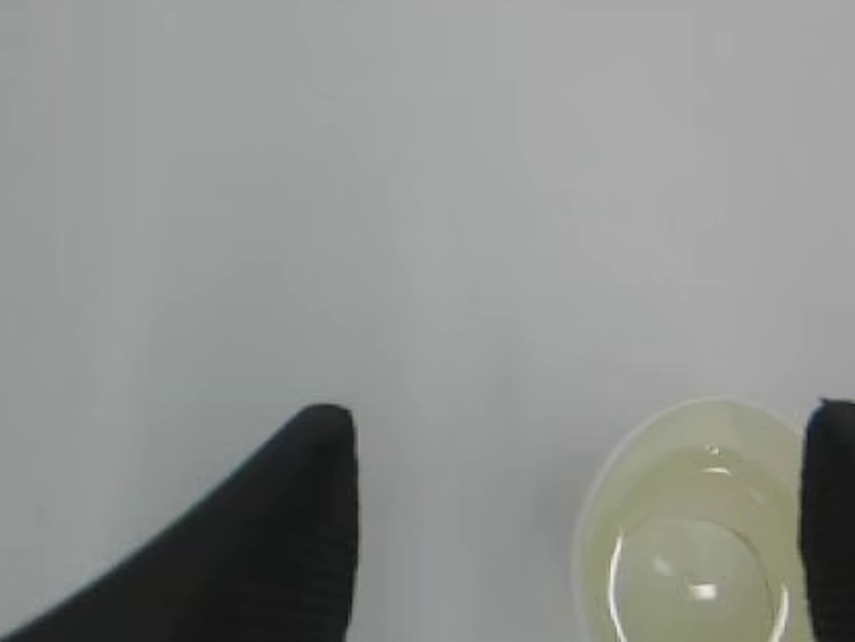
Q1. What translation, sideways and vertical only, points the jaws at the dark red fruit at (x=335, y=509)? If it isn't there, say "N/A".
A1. N/A

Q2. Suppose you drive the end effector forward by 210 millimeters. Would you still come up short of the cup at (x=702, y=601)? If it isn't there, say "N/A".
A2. nope

